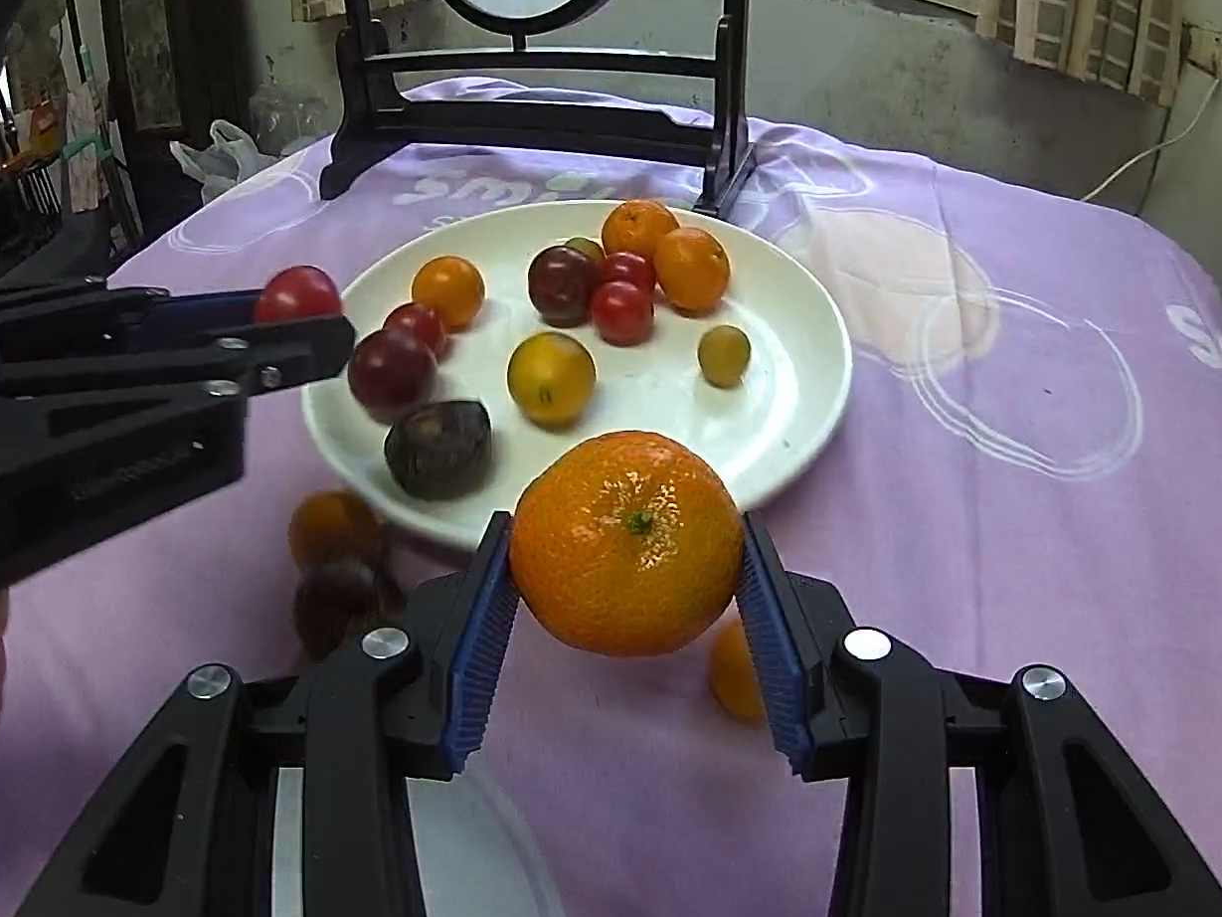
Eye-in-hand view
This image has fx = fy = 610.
Question: How wide is the large mandarin at x=626, y=542 where the fingers would close on it (cm)? A rough figure will do. Answer in JSON.
Answer: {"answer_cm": 4}

Question: which of the large mandarin at x=626, y=542 and the dark passion fruit at x=439, y=450 does the camera see from farther away
Answer in JSON.
Answer: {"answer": "dark passion fruit"}

Question: The small orange at x=333, y=527 or the plate at x=785, y=413, farther from camera? Answer in JSON.
Answer: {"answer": "plate"}

